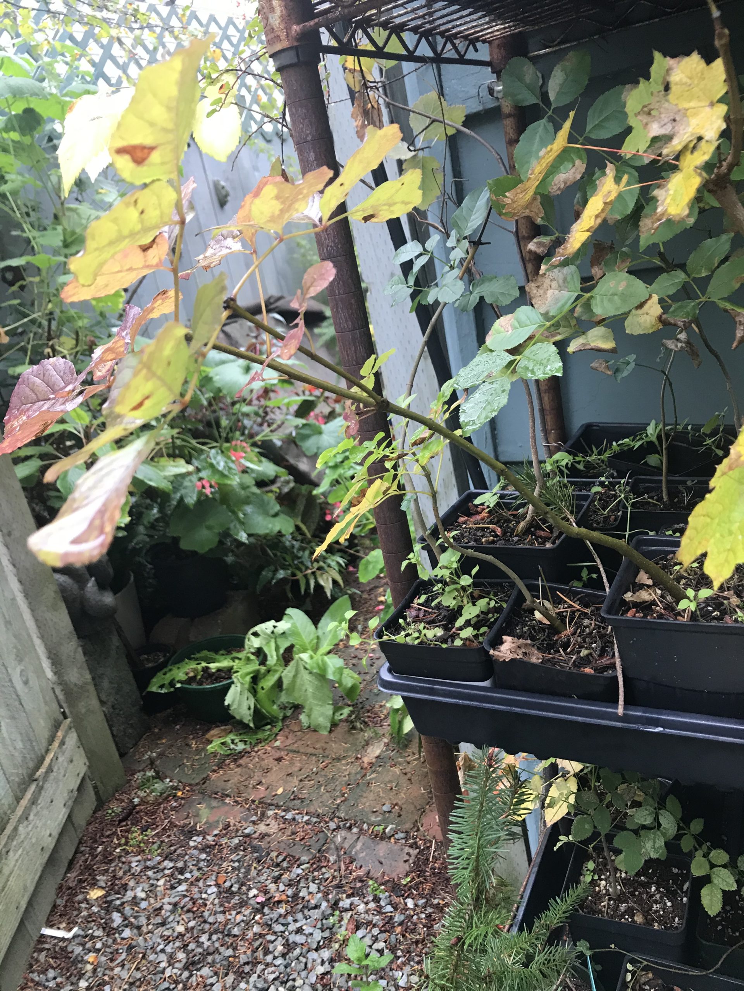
How far is the green plastic pot at [206, 694] from where the picture was taken?
Around 1753 mm
What is the direct line distance between the black plastic pot at [515, 554] and the yellow leaf at [159, 118]?
Around 515 mm
What's the camera-distance offset of the black plastic pot at [515, 554] beyond the red-tinged leaf at [91, 510]?
Around 435 mm
What's farther from the viewpoint: the yellow leaf at [159, 118] or point [689, 393]?
Point [689, 393]
Need depth of point [436, 609] from the camera.
Around 795 mm
Between point [86, 544] and point [210, 137], which is nearer the lens?
Point [86, 544]
